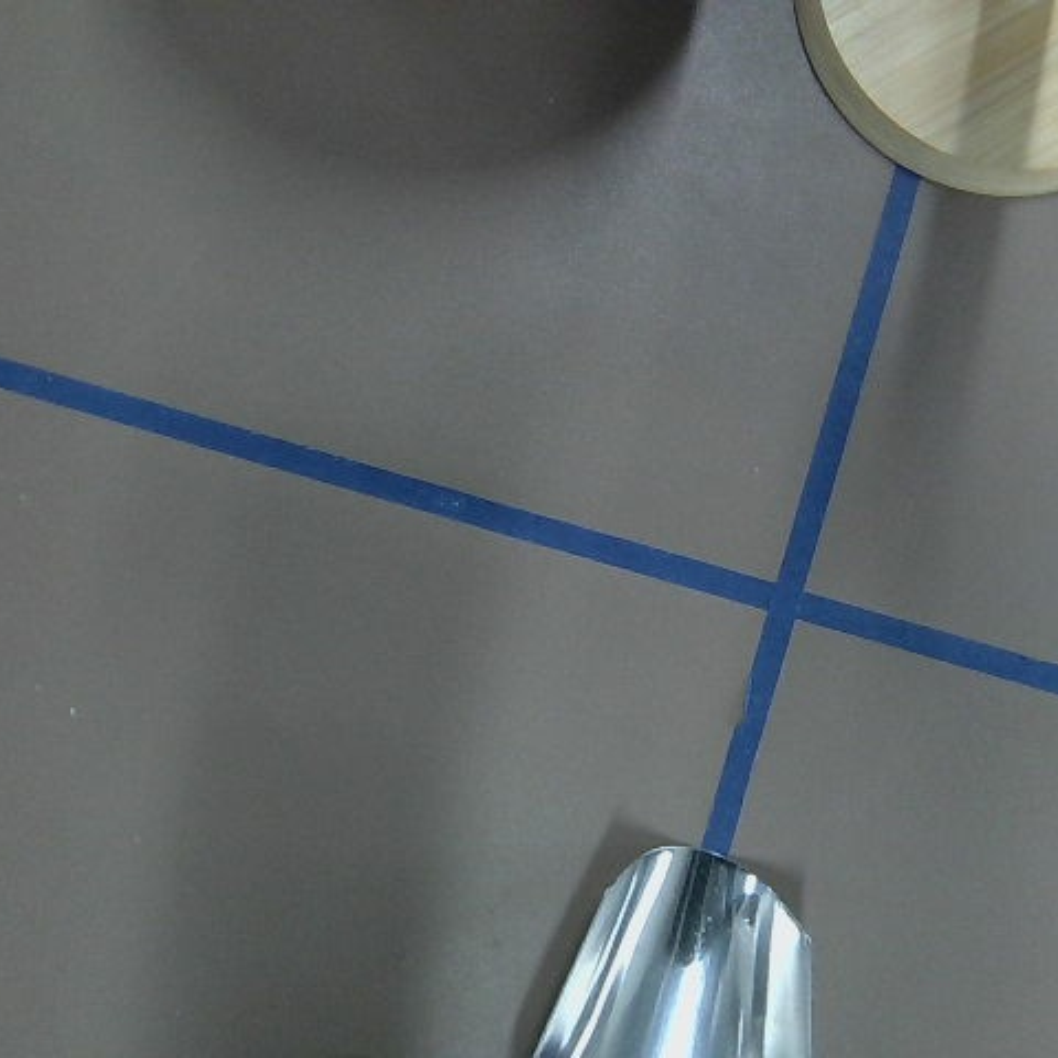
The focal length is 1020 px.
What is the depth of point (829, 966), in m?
0.350
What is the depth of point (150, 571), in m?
0.341
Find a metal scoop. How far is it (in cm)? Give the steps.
Pixel: (691, 968)
Endpoints: (578, 952), (807, 952)
Size in the image = 807 − 578 = 229 px
True size ≈ 7.6 cm
Depth = focal length × true size ÷ size in the image = 1020 × 7.6 ÷ 229 = 33.9 cm
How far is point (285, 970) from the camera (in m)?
0.339
